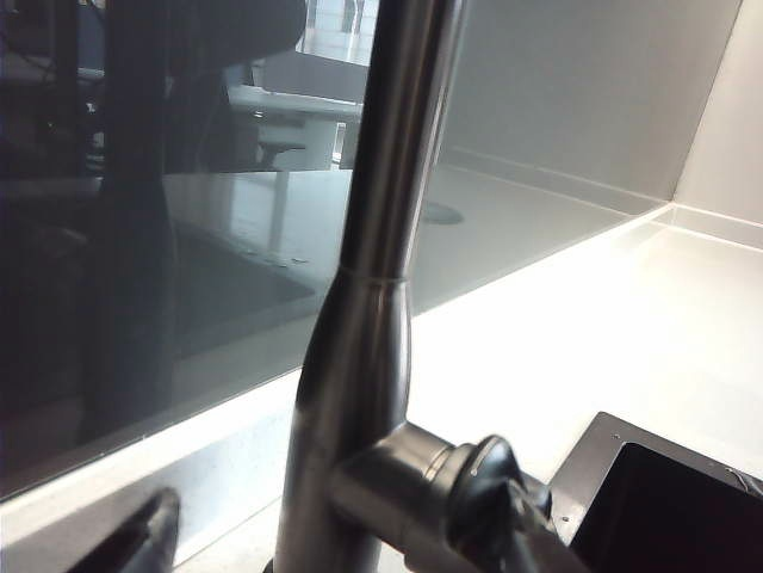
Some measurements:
- The gripper tips — how far from the faucet seen at 372,478?
A) 14.0 cm
B) 8.5 cm
C) 3.1 cm
D) 5.1 cm
- B
